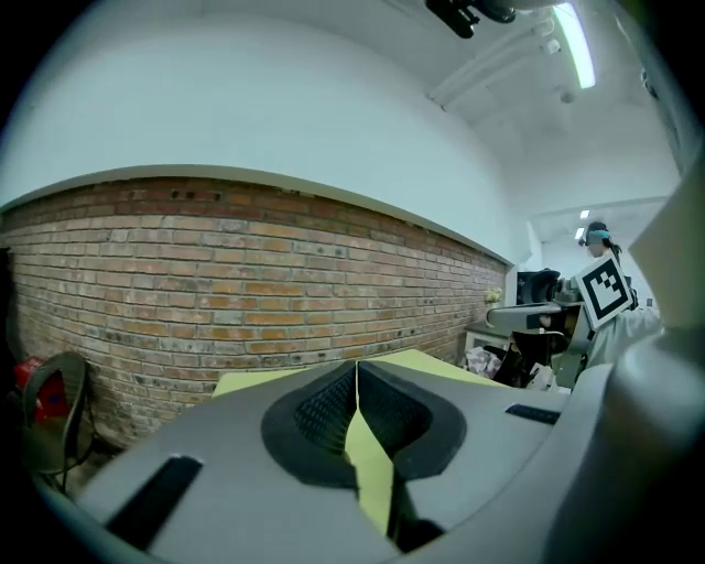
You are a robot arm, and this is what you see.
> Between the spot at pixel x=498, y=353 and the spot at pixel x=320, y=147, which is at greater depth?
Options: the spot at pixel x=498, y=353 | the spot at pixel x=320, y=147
the spot at pixel x=498, y=353
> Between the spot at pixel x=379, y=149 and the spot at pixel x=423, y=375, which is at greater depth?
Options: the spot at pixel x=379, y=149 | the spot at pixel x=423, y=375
the spot at pixel x=379, y=149
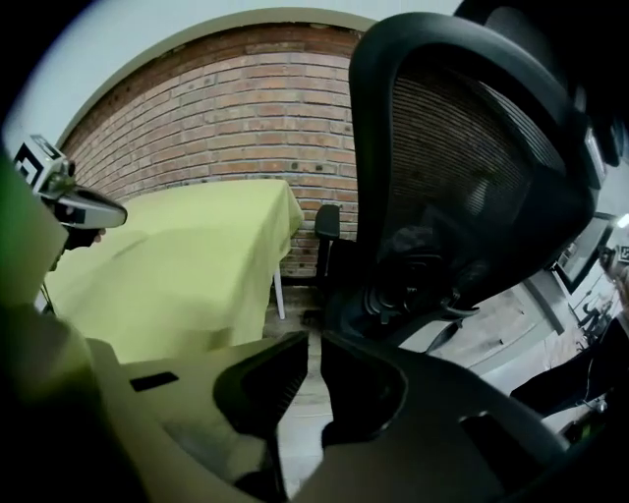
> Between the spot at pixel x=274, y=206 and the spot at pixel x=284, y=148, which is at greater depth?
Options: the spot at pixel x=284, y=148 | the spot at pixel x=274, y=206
the spot at pixel x=284, y=148
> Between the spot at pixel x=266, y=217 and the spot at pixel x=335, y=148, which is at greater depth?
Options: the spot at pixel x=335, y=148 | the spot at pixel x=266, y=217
the spot at pixel x=335, y=148
